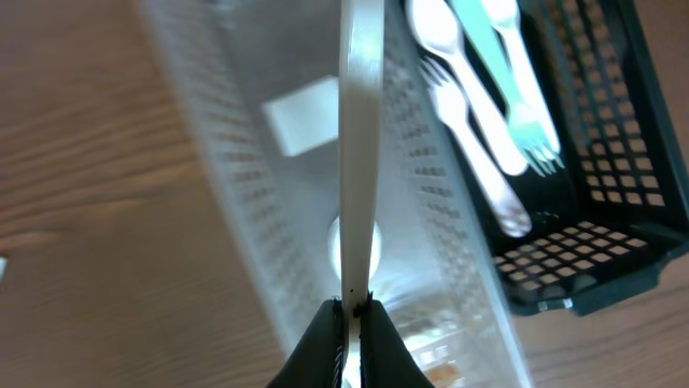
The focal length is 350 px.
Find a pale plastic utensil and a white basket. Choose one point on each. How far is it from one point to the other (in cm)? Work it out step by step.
Pale plastic utensil: at (448, 100), depth ≈ 27.0 cm
White basket: at (226, 38), depth ≈ 27.1 cm
Difference across the image ≈ 17.9 cm
Depth difference = 27.1 - 27.0 = 0.1 cm
Total distance = √(difference across the image² + depth difference²) = √(17.9² + 0.1²) = 17.9 cm
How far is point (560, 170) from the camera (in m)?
0.275
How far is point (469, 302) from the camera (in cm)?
29.2
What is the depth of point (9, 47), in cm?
26.9
